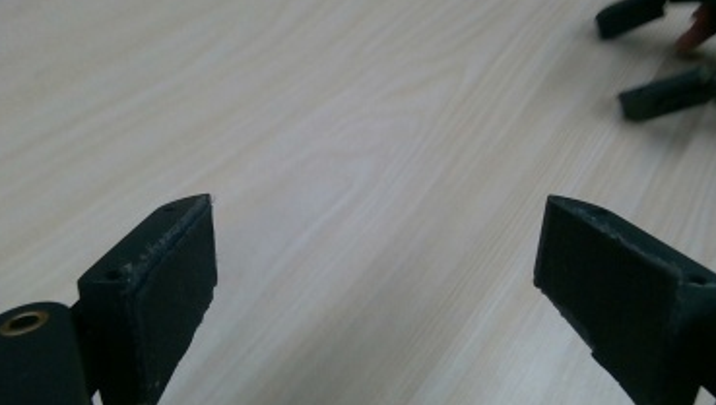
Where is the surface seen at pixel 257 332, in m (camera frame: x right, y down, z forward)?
(-0.043, 0.055, 0.178)

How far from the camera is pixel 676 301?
6.7 centimetres

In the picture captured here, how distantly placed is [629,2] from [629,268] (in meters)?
0.30

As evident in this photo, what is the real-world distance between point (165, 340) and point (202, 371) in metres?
0.11

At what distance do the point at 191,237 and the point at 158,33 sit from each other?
24.5cm

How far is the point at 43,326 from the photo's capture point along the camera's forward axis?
0.06 metres

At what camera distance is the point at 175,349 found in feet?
0.25

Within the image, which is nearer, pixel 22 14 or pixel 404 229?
pixel 404 229

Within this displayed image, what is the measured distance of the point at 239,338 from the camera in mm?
176

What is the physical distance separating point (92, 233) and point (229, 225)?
64 millimetres

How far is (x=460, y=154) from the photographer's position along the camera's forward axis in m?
0.24

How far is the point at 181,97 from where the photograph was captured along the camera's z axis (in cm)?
24.4

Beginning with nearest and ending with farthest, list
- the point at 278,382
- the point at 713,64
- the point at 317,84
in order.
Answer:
the point at 278,382
the point at 317,84
the point at 713,64

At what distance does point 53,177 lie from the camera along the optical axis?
0.21 m

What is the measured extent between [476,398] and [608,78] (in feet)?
0.79

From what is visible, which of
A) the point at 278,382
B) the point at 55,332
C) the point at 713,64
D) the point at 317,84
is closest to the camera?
the point at 55,332

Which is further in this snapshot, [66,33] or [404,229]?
[66,33]

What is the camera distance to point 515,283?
0.20 meters

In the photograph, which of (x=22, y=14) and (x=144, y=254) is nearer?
(x=144, y=254)

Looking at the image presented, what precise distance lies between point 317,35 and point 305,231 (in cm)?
15.4

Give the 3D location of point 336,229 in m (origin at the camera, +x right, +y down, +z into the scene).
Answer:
(-0.011, 0.013, 0.208)

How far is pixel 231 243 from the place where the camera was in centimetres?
19.8

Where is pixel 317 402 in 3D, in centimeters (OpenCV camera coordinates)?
(-1.6, 7.9, 16.7)
